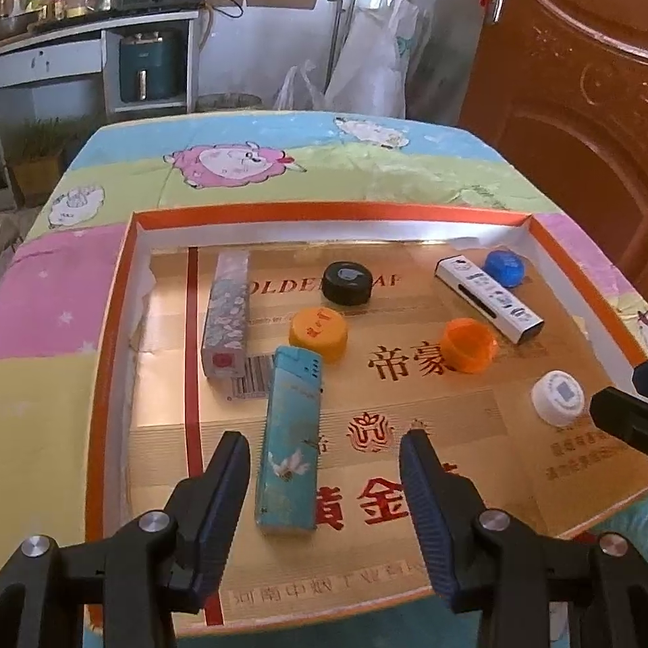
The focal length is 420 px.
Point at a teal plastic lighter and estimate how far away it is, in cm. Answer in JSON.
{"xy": [291, 430], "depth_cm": 16.2}
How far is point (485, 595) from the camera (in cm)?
6.3
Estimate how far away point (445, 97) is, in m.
1.321
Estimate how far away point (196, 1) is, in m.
1.007
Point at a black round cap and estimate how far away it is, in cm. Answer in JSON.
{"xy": [348, 281], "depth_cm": 23.6}
